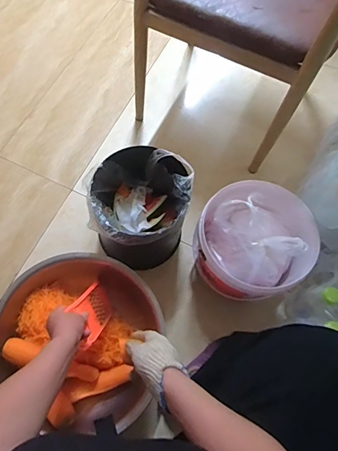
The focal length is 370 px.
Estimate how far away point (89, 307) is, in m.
0.783
